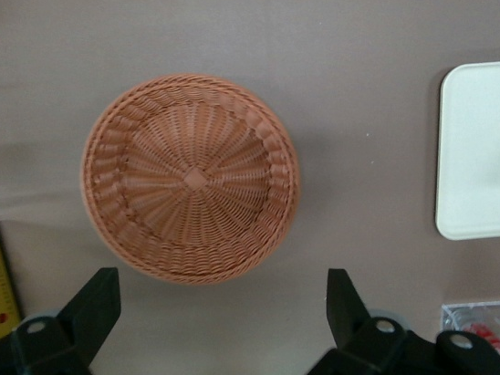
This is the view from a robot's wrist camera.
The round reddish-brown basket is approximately 0.290 m in width.
